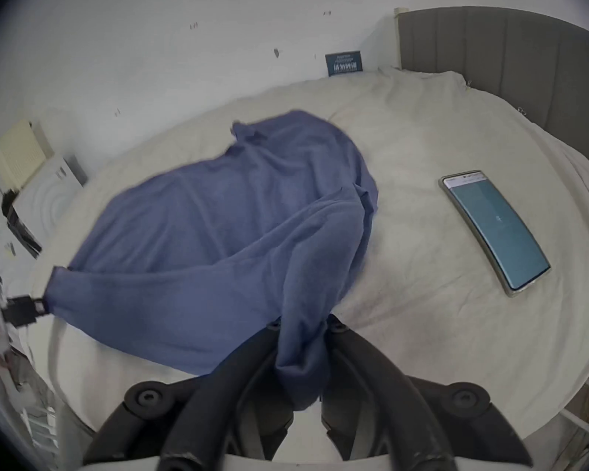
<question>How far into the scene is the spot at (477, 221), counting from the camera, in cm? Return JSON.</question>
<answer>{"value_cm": 17}</answer>
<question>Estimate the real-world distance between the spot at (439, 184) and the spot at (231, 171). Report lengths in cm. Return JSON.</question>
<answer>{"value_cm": 29}</answer>
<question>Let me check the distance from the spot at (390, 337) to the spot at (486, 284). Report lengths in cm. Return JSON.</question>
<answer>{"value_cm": 10}</answer>
